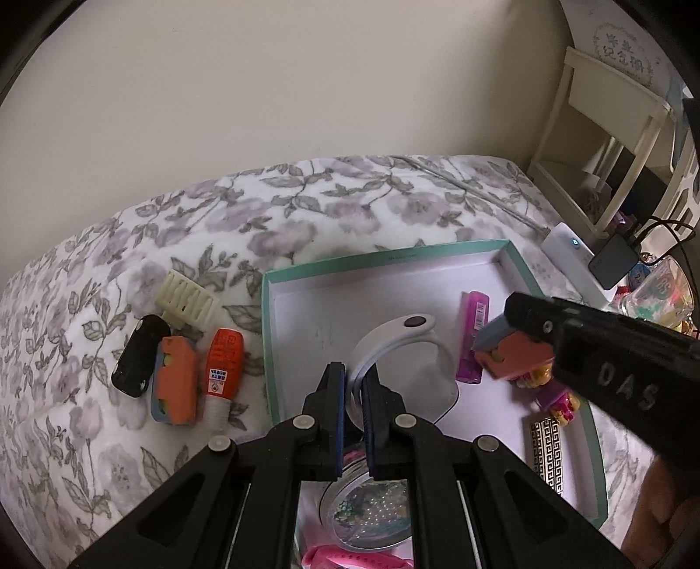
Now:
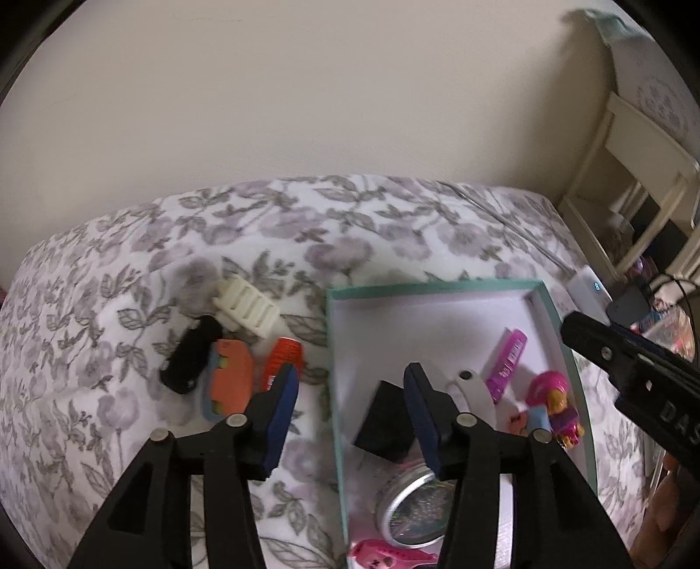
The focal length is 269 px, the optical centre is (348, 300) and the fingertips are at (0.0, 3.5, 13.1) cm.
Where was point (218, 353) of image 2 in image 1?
[163, 352]
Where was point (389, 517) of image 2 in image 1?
[334, 518]
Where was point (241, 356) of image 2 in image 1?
[182, 352]
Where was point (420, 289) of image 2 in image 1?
[367, 262]
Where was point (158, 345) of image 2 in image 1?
[116, 352]
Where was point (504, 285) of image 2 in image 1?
[465, 248]
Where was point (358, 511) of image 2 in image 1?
[306, 514]
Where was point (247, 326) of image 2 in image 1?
[189, 322]
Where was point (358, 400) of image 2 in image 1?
[303, 388]
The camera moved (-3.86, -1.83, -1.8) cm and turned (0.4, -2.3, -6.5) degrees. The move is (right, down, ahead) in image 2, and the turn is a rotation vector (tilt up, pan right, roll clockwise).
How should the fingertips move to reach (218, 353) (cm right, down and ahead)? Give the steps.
In image 1: (163, 352)
Lens distortion: too large to triangulate
Depth by eye: about 19.9 cm
Right of the camera: about -10.7 cm
Down from the camera: about 4.3 cm
From the fingertips = (right, down, depth) - fingertips = (-10.7, 4.3, 19.9) - (0.0, 3.5, 13.1) = (-10.7, 0.8, 6.8) cm
Between the fingers? no
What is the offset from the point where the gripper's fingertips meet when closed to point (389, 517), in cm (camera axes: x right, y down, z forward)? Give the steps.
In image 1: (334, 518)
Lens distortion: too large to triangulate
Depth by eye: about 11.8 cm
Right of the camera: about 2.3 cm
Down from the camera: about 12.6 cm
From the fingertips = (right, down, depth) - fingertips = (2.3, 12.6, 11.8) - (0.0, 3.5, 13.1) = (2.3, 9.1, -1.3) cm
Between the fingers? no
